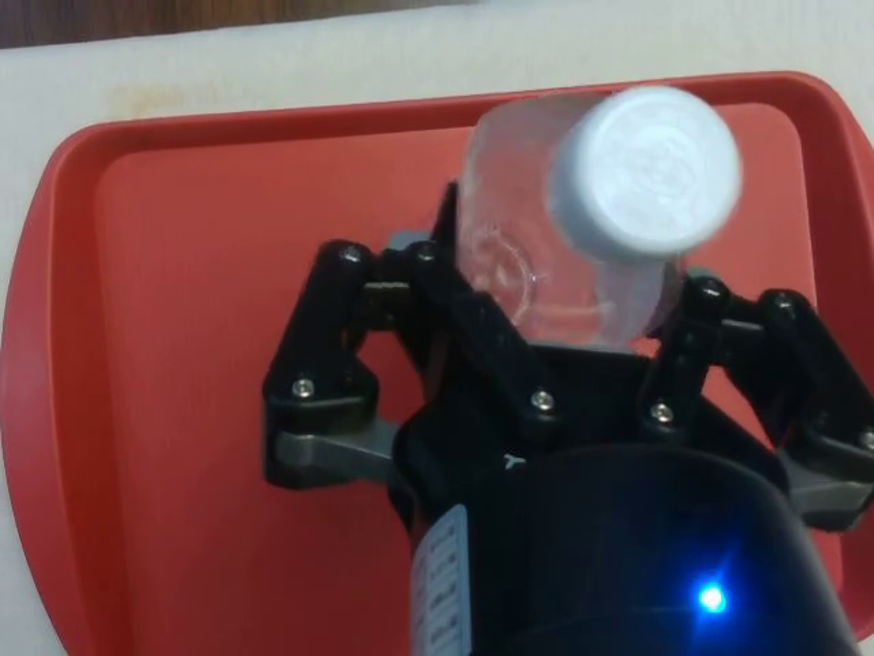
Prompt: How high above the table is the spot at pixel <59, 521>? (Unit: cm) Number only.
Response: 2.5

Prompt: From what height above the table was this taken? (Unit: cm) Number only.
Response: 37.6

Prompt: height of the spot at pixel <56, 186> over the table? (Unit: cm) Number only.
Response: 1.9

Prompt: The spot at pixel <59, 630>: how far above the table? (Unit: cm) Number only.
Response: 1.9

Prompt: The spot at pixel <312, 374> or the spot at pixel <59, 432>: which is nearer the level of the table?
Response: spot at pixel <59, 432>

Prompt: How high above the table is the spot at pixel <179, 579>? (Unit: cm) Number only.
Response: 0.0

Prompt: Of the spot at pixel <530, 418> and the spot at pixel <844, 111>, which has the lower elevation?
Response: spot at pixel <844, 111>

